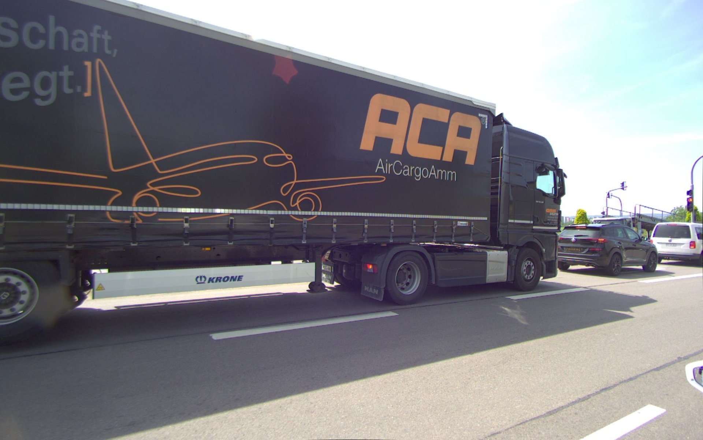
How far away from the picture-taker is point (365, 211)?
20.1 ft

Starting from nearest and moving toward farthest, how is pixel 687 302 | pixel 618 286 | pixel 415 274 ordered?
pixel 415 274 → pixel 687 302 → pixel 618 286

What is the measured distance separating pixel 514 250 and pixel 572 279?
131 inches

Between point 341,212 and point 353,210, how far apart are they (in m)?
0.23

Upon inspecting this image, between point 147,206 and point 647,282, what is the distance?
12037 millimetres

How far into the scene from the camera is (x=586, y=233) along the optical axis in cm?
1187

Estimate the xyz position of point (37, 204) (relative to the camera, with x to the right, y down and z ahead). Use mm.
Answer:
(-3440, -185, 3921)

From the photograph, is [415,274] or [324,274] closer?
[415,274]

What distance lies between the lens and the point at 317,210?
5.68 metres

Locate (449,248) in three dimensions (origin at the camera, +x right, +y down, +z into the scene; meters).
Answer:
(1.97, 0.51, 7.46)

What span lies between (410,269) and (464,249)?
1.98m

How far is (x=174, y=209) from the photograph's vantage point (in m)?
4.62

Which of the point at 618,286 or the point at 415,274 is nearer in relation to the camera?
the point at 415,274

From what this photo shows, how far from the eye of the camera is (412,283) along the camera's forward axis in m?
6.76

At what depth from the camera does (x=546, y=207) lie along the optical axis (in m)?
8.87

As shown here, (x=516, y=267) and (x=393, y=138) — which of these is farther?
(x=516, y=267)

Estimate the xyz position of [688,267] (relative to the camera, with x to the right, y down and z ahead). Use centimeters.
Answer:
(1265, 164, 1364)

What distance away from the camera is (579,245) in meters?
12.0

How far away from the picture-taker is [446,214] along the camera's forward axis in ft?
23.4

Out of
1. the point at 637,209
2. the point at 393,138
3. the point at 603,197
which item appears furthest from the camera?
the point at 603,197

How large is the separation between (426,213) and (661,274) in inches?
390

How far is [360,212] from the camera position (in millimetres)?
6088

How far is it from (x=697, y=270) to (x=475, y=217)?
11.5 m
